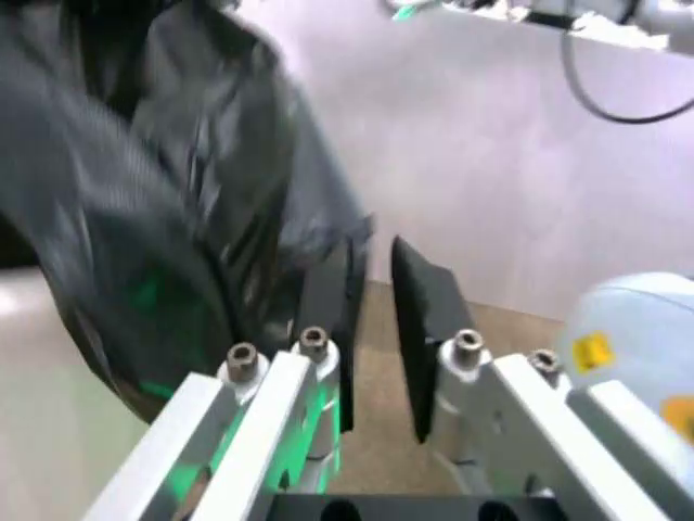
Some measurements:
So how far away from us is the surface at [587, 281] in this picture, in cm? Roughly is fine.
about 69 cm
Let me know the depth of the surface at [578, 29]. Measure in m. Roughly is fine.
about 0.53 m
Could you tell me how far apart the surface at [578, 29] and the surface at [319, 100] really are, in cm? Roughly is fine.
about 41 cm
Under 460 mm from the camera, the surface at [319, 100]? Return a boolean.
false
